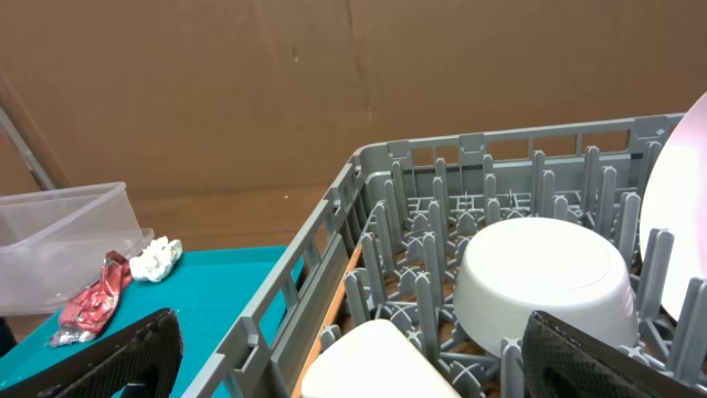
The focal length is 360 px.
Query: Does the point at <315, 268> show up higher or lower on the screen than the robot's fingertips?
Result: Higher.
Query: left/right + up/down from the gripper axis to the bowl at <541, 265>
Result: Right by 4.8 inches, down by 2.4 inches.
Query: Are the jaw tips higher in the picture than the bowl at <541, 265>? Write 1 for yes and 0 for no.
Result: 0.
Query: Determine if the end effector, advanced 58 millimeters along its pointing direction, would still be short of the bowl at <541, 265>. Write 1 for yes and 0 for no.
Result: 1
